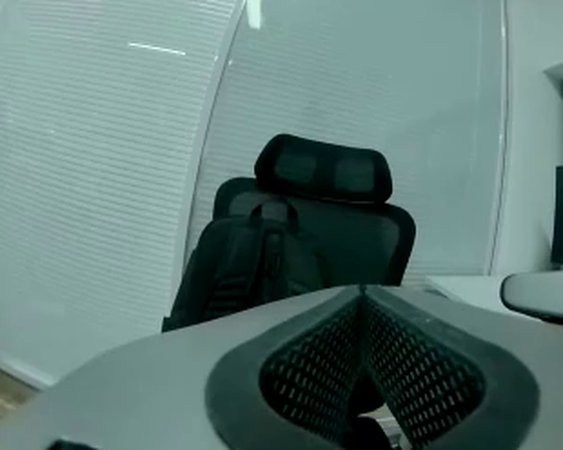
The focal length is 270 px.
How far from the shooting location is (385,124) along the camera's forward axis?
35.12 inches

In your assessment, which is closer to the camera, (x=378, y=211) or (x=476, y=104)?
(x=378, y=211)

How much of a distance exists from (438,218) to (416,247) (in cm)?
14.5

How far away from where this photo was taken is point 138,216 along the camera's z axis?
91.3 centimetres

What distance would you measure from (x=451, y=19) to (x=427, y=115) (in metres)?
0.518

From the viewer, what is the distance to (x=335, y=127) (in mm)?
890

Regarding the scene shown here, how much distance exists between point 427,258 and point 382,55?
82.2 centimetres

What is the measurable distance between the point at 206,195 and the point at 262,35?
582 mm

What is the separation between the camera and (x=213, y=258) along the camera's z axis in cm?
55.0

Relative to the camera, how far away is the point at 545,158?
3.005ft

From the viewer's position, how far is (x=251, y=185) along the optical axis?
0.748 m

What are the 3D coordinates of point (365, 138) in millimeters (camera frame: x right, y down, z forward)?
(290, -300, 897)

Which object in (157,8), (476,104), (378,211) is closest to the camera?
(378,211)

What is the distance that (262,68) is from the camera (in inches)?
33.49

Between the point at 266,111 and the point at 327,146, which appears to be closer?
the point at 327,146

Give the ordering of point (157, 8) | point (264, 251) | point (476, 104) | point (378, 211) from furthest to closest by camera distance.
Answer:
point (476, 104)
point (157, 8)
point (378, 211)
point (264, 251)

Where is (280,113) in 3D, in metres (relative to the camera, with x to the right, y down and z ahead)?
(-0.015, -0.368, 0.876)

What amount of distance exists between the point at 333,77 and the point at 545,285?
0.932 metres

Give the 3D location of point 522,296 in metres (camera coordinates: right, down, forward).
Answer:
(0.144, 0.055, 0.133)

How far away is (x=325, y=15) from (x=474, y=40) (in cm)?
72.3

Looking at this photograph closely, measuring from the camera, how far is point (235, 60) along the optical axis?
0.844 meters

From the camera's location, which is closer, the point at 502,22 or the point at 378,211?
the point at 378,211

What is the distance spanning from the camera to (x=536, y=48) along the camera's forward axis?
827 millimetres
